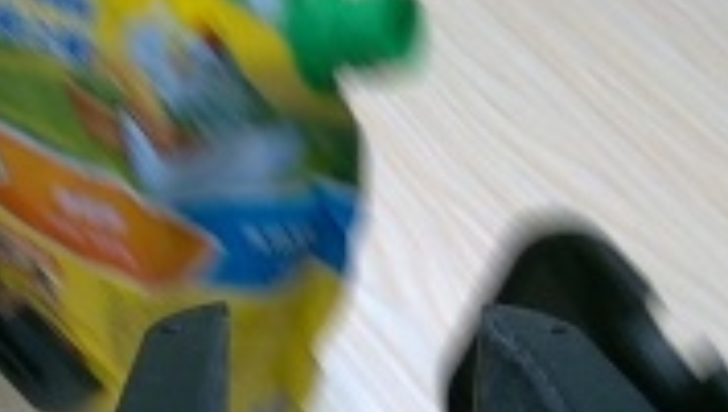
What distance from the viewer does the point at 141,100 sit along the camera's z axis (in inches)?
7.48

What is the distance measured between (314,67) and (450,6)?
0.35 m

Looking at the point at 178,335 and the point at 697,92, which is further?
the point at 697,92

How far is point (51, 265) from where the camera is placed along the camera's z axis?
0.23 m

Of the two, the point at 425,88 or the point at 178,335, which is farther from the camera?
the point at 425,88

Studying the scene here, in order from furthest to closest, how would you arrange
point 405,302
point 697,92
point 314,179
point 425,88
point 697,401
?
point 697,92 → point 425,88 → point 405,302 → point 314,179 → point 697,401

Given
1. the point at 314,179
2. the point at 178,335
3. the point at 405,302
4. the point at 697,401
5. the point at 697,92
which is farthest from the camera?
the point at 697,92

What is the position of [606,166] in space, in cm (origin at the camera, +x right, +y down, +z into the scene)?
(11.5, -1.7, 44.6)

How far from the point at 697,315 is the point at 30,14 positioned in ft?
0.98

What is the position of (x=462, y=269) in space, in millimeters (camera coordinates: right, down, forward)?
(41, 28, 383)

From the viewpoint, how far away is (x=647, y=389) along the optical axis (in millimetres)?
162

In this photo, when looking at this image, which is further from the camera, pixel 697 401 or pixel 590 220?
pixel 590 220

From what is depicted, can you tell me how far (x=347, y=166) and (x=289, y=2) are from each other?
42mm

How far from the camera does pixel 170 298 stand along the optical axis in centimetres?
21.8

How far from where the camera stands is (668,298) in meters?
0.39

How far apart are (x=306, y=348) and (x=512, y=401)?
14.6 centimetres

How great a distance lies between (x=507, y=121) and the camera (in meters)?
0.46

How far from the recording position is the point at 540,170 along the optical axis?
1.427ft

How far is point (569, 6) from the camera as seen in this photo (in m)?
0.54

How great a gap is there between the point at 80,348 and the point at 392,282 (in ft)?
0.49

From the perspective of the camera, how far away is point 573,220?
1.364ft

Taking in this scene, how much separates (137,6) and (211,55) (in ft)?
0.06

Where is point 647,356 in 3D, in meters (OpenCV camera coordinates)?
(0.050, 0.027, 0.163)
